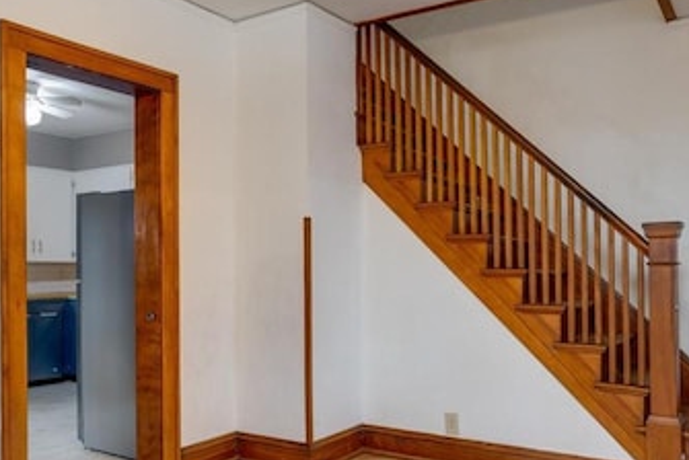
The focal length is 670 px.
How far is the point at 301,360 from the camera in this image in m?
3.75

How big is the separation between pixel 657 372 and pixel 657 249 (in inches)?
23.7

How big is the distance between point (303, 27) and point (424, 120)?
0.96 metres

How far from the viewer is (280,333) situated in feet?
12.6

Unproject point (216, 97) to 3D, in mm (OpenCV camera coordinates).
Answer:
(-754, -774, 3974)

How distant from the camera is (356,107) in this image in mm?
4322

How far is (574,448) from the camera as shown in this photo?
3470mm

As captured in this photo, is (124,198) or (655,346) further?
(124,198)

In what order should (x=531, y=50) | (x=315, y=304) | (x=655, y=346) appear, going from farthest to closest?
(x=531, y=50)
(x=315, y=304)
(x=655, y=346)

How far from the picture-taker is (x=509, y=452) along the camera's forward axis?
12.0 feet

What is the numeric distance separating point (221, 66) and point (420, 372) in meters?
2.19

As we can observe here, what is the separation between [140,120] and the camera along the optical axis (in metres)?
3.65

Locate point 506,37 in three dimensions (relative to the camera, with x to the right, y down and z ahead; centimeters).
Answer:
(112, -132, 475)

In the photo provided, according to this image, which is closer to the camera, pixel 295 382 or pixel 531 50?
pixel 295 382

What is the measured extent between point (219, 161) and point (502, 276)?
177cm

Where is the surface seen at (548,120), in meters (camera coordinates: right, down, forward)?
(1.36, -0.73, 4.57)

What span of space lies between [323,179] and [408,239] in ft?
2.09

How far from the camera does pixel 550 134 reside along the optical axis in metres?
4.55

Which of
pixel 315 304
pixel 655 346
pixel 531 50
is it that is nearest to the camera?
pixel 655 346

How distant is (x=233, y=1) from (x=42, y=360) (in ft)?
14.6

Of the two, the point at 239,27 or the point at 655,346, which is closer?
the point at 655,346

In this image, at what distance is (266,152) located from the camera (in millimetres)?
3966

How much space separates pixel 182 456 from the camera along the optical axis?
3552 millimetres
